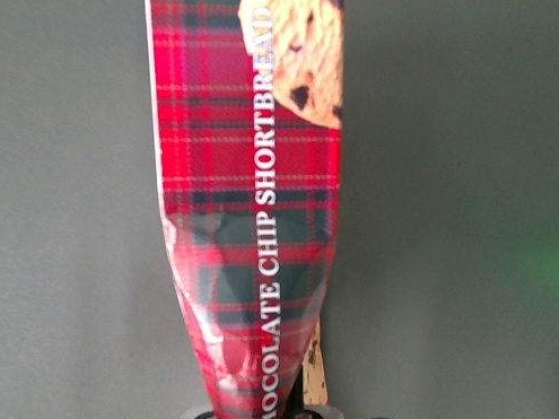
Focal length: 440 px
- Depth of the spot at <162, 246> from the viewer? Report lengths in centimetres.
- about 17.4 cm
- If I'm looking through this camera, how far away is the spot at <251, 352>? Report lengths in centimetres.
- about 9.6 cm
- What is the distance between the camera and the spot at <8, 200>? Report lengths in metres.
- about 0.159 m
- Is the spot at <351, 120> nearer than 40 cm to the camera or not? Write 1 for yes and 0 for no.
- 1
